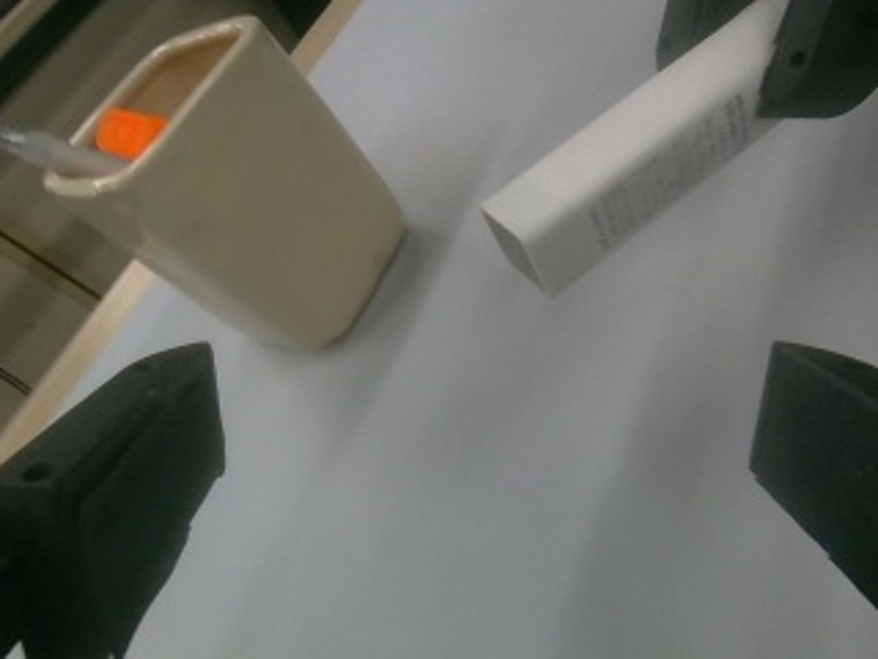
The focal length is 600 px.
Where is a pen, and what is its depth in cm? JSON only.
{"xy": [48, 152], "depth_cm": 20.8}
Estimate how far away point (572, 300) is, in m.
0.21
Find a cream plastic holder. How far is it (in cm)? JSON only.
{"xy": [248, 207], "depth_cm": 20.1}
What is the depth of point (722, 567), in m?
0.14
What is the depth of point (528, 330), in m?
0.21
